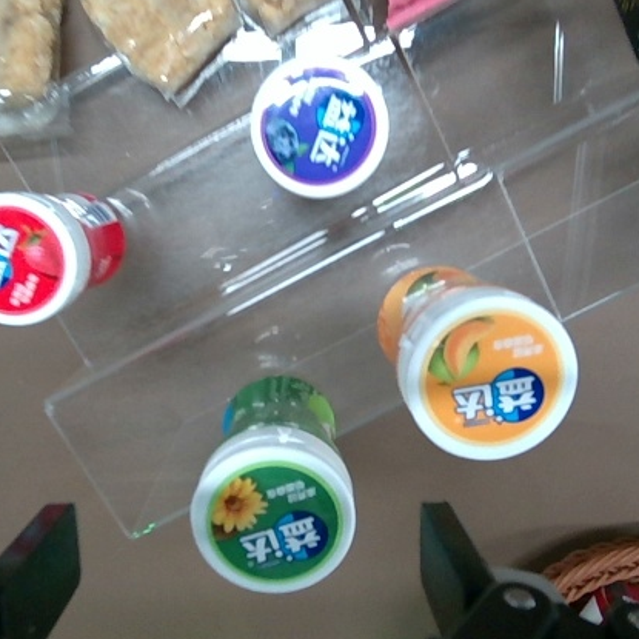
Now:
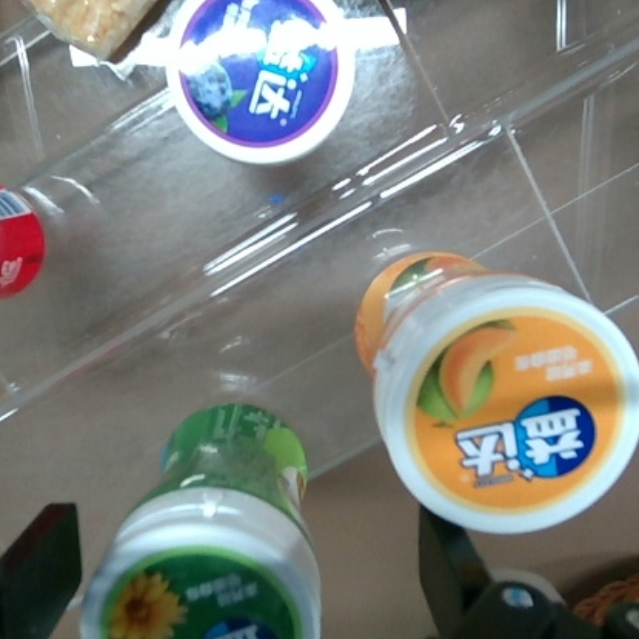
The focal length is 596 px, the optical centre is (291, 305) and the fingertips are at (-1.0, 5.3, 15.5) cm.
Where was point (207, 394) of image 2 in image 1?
[258, 368]
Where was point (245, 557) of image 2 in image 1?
[308, 469]
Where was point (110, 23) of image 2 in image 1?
[179, 66]
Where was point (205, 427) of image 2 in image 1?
[262, 391]
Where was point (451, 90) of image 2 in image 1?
[457, 134]
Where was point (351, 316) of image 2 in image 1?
[374, 312]
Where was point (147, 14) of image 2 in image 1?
[208, 58]
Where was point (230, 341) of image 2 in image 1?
[277, 328]
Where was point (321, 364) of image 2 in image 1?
[347, 348]
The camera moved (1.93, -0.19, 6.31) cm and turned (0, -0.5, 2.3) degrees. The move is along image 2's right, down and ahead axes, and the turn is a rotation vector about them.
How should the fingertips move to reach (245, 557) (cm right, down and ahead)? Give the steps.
Same point in image 1: (308, 469)
Lens distortion: small
Without the rotation = (308, 469) rotated by (0, 0.5, -2.3) degrees = (320, 468)
Shift in y = 468 − 557 = -89 px
Pixels from centre = 468 − 305 = 163 px
Depth = (focal length × move down − pixels from centre × move ahead) / shift = (596 × (-0.19) − 163 × 6.31) / (-89) = (-113.24 − 1028.53) / (-89) = -1141.77 / (-89) = 12.8 cm
Right of the camera = (x − centre x) × depth / focal length = (245 − 291) × 12.8 / 596 = -1.0 cm
Down from the camera = (y − centre y) × depth / focal length = (557 − 305) × 12.8 / 596 = 5.4 cm
Offset = (right, down, depth) − fingertips = (-1.0, 5.4, 12.8) − (-1.0, 5.3, 15.5) = (0.0, 0.1, -2.7) cm
Between the fingers? maybe
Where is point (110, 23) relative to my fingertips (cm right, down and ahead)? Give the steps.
Same point in image 1: (179, 66)
Lens distortion: small
Without the rotation = (179, 66) rotated by (0, 0.5, -2.3) degrees = (175, 71)
Shift in x = 175 − 110 = 65 px
Pixels from centre = 175 − 291 = -116 px
Depth = (focal length × move right − pixels from centre × move ahead) / shift = (596 × 1.93 − (-116) × 6.31) / 65 = (1150.28 − (-731.96)) / 65 = 1882.24 / 65 = 29.0 cm
Right of the camera ≈ -8.9 cm
Down from the camera ≈ -13.8 cm
Offset = (right, down, depth) − fingertips = (-8.9, -13.8, 29.0) − (-1.0, 5.3, 15.5) = (-7.9, -19.1, 13.5) cm
Between the fingers? no
